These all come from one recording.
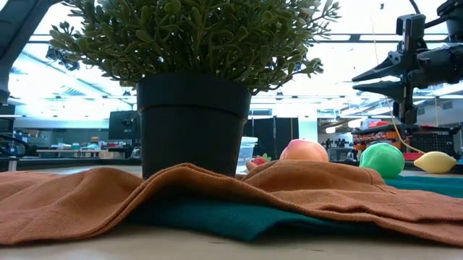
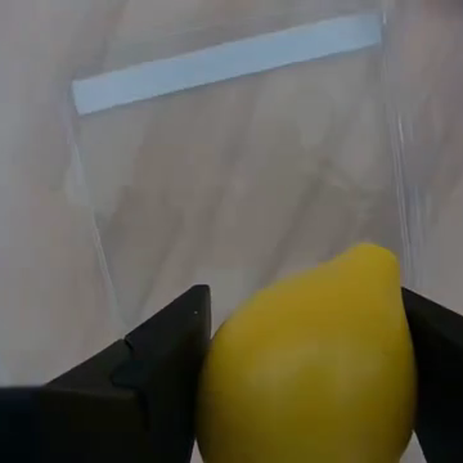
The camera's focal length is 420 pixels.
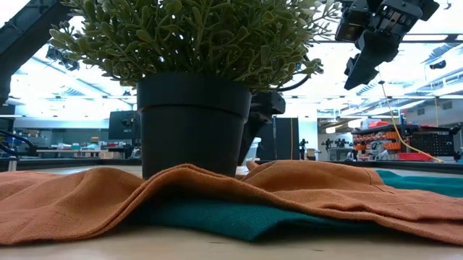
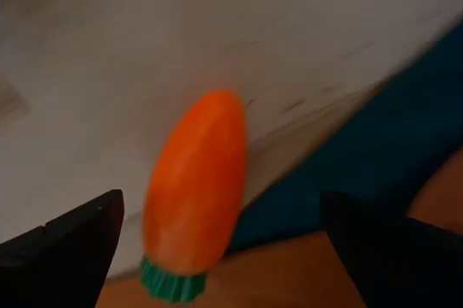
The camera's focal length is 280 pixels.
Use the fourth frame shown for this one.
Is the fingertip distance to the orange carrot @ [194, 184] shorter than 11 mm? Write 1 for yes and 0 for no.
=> 0
